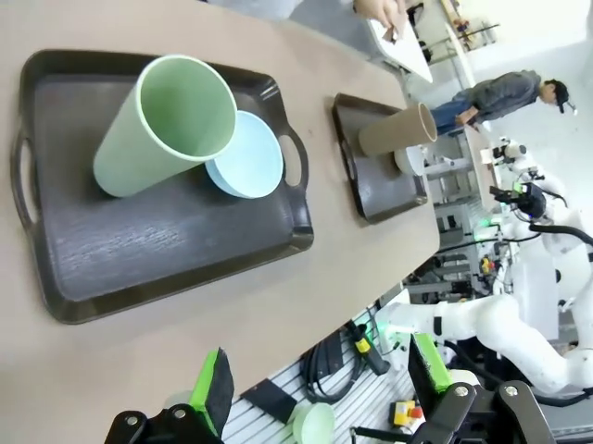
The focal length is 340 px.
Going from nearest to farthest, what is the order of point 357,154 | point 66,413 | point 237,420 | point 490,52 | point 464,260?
point 66,413, point 237,420, point 357,154, point 464,260, point 490,52

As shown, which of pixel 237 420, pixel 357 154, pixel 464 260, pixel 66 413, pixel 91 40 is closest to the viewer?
pixel 66 413

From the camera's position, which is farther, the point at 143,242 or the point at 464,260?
the point at 464,260

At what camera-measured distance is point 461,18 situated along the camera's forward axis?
3.529 m

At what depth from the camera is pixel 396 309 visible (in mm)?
993

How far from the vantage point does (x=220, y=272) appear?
39.4cm

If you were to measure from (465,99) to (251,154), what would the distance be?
2.547 metres

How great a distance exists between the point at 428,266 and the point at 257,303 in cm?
246.6

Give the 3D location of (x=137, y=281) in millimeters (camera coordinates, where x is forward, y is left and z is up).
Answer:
(330, 169, -58)

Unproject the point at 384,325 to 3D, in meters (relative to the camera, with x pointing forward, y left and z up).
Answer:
(0.959, -0.265, -0.292)

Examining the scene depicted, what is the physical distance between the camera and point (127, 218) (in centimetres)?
33.1

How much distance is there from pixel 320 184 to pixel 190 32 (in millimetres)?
340

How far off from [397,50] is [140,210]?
1198 millimetres

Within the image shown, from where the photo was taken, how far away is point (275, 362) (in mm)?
461

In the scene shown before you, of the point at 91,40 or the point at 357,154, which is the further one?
the point at 357,154

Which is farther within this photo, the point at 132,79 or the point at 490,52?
the point at 490,52

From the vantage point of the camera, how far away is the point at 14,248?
0.778 ft

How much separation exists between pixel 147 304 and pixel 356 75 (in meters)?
0.728

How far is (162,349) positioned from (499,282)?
2.396 metres

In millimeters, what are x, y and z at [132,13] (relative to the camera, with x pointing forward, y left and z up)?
(356, 223, 292)

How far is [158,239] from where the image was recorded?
35.6cm

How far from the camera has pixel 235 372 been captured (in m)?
0.409

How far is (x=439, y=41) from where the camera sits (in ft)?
10.863
